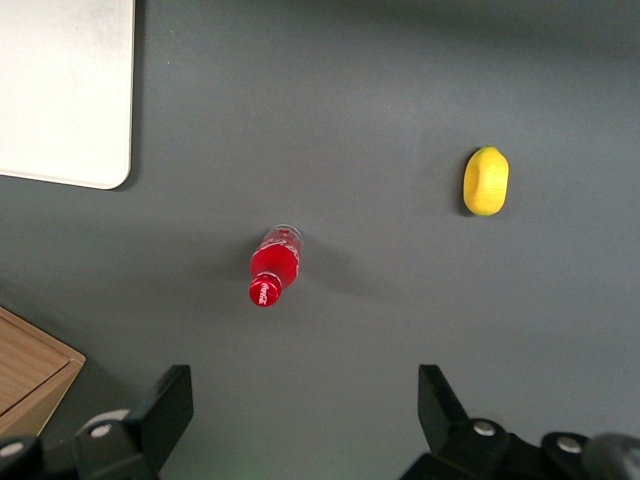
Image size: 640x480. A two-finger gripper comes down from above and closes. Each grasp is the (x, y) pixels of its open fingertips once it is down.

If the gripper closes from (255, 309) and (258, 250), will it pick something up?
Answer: Yes

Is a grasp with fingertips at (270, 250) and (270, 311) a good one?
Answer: Yes

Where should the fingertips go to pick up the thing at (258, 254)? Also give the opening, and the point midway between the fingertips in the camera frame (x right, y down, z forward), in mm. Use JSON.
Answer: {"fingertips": [[240, 286], [298, 279]], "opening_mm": 58, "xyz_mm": [-54, 42, 376]}

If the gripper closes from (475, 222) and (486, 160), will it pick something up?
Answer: No

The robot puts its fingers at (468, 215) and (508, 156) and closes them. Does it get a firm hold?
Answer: Yes

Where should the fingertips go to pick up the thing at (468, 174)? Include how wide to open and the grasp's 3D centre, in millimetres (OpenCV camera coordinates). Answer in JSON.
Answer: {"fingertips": [[460, 209], [504, 153]], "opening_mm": 87, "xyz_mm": [201, -74, 491]}

